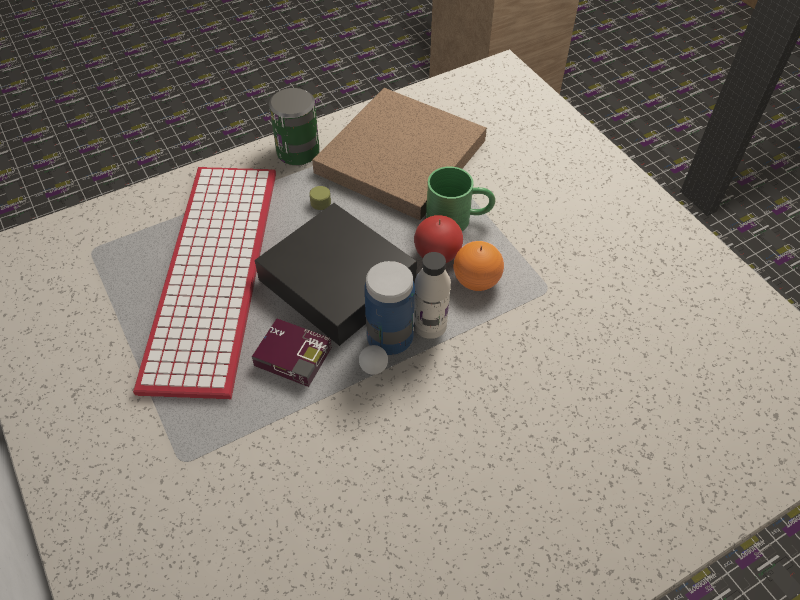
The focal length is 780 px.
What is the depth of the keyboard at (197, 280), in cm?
117.9
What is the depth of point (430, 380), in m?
1.060
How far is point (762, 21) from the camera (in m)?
2.053
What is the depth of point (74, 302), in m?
1.138
